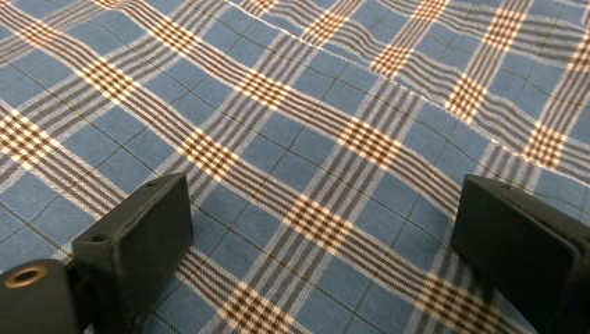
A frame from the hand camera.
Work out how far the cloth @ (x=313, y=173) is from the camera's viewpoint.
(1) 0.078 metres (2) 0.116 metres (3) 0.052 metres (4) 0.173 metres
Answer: 2
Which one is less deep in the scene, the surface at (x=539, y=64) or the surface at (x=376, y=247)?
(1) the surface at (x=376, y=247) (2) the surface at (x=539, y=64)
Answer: 1
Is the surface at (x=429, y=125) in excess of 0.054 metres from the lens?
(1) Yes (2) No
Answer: 1
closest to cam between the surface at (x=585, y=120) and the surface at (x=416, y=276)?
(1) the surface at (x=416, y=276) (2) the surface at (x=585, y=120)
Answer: 1
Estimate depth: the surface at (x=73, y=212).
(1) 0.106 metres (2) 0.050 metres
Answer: 1
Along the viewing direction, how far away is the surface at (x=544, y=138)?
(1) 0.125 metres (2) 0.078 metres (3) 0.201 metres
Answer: 1
